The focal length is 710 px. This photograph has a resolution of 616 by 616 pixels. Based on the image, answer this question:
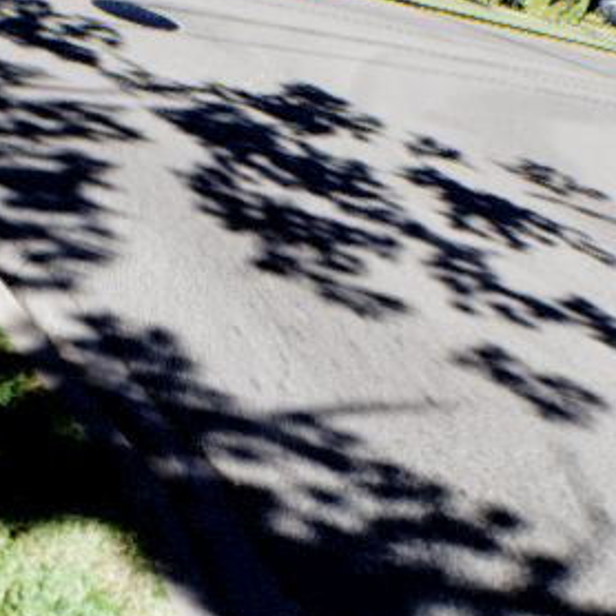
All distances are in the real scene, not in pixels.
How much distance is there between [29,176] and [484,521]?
10.9 ft

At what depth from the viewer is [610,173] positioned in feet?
33.9

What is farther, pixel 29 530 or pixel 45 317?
pixel 45 317

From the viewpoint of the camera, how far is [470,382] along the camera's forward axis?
4.26m

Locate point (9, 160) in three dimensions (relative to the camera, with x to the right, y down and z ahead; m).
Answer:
(-1.93, -0.94, 4.47)

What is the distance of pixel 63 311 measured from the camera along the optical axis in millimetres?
3336

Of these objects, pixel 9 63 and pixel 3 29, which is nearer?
pixel 9 63

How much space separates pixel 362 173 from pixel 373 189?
323mm

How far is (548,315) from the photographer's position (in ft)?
18.0

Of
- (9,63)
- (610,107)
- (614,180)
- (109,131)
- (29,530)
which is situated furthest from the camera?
(610,107)

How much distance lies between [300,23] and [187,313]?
384 inches

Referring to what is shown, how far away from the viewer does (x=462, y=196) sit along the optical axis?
7220mm

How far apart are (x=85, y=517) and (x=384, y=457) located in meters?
1.56

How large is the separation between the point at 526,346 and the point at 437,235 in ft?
4.81

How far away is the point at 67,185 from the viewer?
447 centimetres

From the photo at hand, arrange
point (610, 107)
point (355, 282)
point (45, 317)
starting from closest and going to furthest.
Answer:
point (45, 317)
point (355, 282)
point (610, 107)

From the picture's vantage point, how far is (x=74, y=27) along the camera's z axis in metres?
7.58

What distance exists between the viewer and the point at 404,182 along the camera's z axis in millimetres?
6953

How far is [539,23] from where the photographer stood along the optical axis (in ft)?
87.7

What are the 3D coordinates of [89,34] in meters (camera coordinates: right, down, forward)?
(-2.33, -2.84, 7.57)

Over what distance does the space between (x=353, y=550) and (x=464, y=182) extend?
550 cm

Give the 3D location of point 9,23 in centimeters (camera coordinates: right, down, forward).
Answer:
(-294, -276, 694)

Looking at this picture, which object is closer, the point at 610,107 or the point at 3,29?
the point at 3,29
